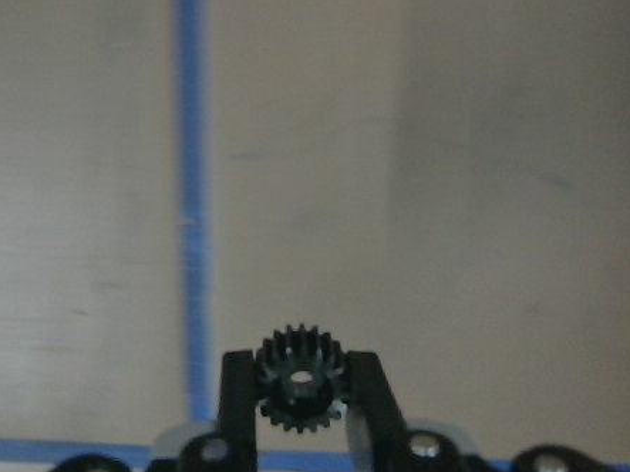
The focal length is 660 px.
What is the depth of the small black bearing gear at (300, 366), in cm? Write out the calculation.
True size ≈ 2.1 cm
Opposite edges: (297, 331), (306, 428)
Apparent size = √((306 − 297)² + (428 − 331)²) = 97 px
Distance from the camera = focal length × true size / apparent size = 660 × 2.1 / 97 = 14.3 cm
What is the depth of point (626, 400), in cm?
24.9
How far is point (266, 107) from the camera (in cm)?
23.4
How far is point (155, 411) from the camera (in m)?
0.25
